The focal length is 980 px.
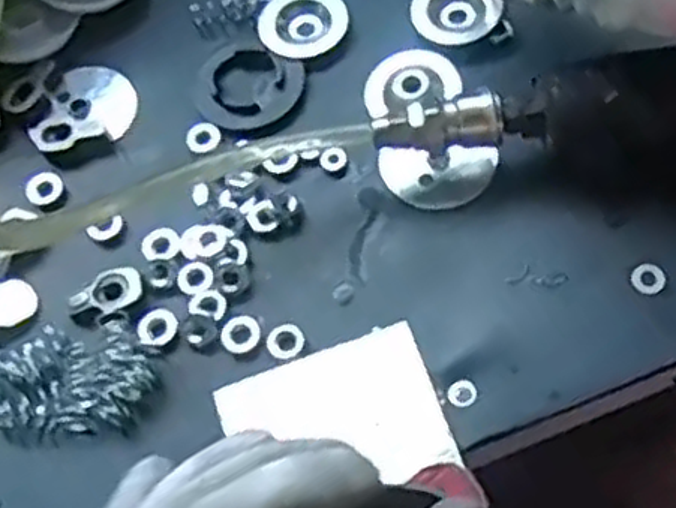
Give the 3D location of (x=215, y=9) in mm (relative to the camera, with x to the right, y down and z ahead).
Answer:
(-54, -109, 438)

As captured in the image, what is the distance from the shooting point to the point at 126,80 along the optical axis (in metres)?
0.433

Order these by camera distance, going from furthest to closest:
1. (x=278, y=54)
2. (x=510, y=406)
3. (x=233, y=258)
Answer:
1. (x=278, y=54)
2. (x=233, y=258)
3. (x=510, y=406)

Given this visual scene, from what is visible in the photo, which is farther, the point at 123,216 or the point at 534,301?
the point at 123,216

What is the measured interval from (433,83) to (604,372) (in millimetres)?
135

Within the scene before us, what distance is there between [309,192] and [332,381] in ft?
0.269

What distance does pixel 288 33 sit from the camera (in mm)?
428

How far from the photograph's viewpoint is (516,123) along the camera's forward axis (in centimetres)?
36.3

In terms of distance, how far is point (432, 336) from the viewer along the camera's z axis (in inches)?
14.16

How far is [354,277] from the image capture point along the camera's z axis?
1.233 ft

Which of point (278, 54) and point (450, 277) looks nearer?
point (450, 277)

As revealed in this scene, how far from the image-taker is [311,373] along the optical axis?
356mm

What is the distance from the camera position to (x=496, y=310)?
359mm

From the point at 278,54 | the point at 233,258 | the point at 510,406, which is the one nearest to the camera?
the point at 510,406

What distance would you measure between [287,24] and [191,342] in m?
0.148

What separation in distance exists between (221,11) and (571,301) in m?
0.203

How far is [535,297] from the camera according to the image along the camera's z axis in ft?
1.179

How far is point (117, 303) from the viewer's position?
376 millimetres

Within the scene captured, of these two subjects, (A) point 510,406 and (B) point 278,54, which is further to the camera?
(B) point 278,54

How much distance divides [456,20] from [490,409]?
0.173 metres

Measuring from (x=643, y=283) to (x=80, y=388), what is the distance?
0.686ft

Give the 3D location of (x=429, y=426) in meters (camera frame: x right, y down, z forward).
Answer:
(0.032, 0.059, 0.339)

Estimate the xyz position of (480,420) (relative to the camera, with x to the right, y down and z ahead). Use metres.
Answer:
(0.051, 0.059, 0.347)
